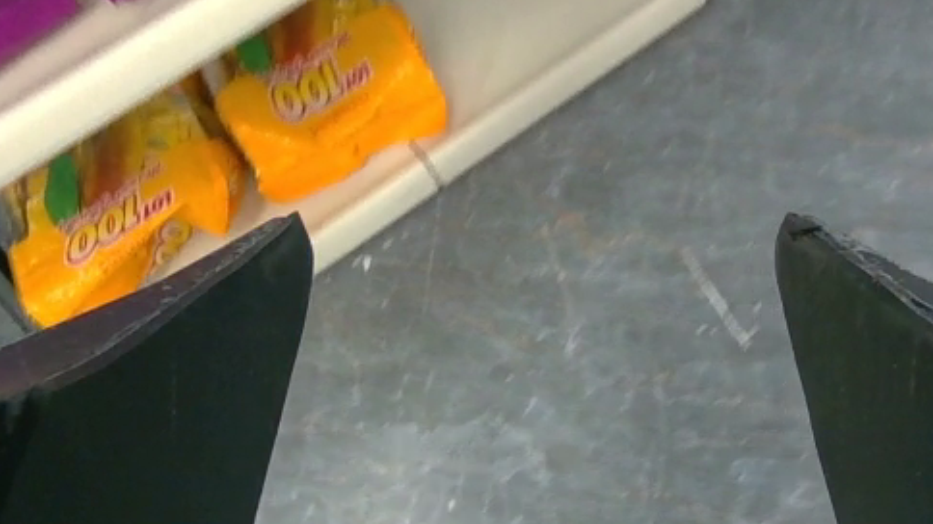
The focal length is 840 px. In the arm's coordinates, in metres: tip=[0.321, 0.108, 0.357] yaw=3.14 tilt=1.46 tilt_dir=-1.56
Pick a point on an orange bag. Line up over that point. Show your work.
Orange bag: at (328, 89)
Going straight down, the gripper lands at: (634, 520)
Offset right in the image ≈ -0.174 m
Offset up in the image ≈ 0.241 m
Image right, in the arm's axes = (cos(yaw), sin(yaw)) = (cos(3.14), sin(3.14)) = (-1.000, 0.002)
Image up, in the arm's axes = (-sin(yaw), cos(yaw)) = (-0.002, -1.000)
Move = offset right · image right + offset up · image up = -0.174 · (-1.000, 0.002) + 0.241 · (-0.002, -1.000) = (0.174, -0.241) m
New position = tip + move = (0.321, 0.108) + (0.174, -0.241) = (0.495, -0.133) m
Length of the move = √(0.174² + (-0.241)²) = 0.297 m
Lined up before moving (within 0.02 m)? 0.297 ≥ 0.02, so no
